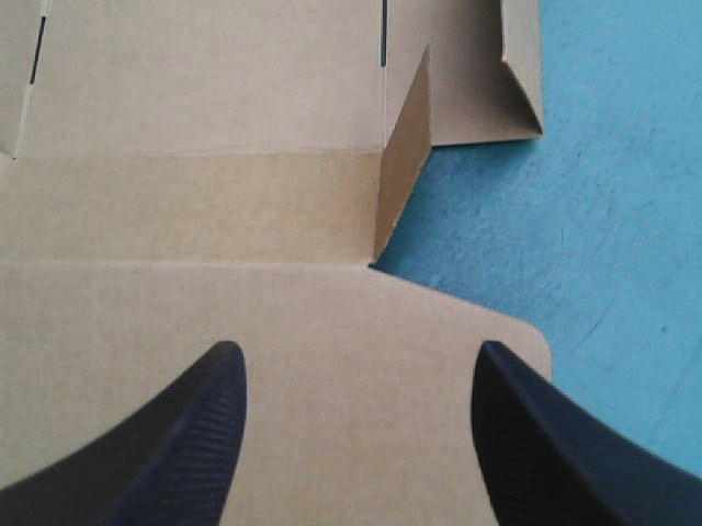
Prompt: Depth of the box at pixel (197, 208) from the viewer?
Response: Roughly 14.2 in

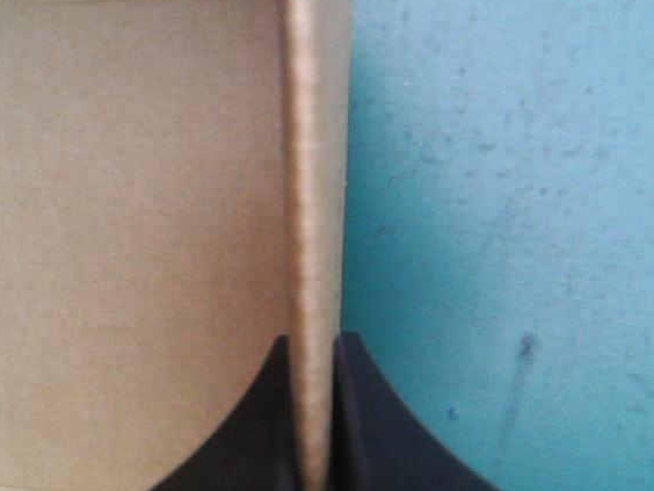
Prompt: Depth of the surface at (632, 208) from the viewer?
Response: Roughly 8.1 in

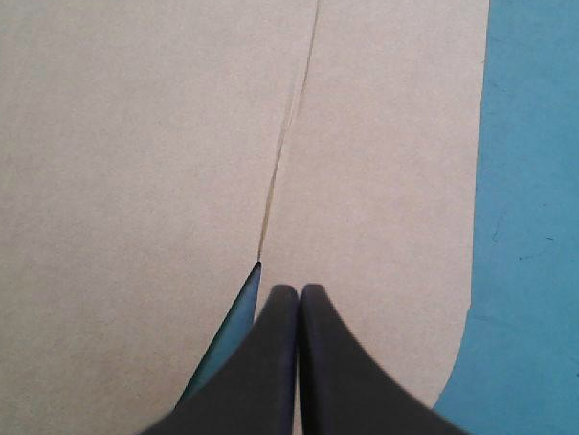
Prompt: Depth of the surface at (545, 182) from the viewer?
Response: Roughly 9.6 in

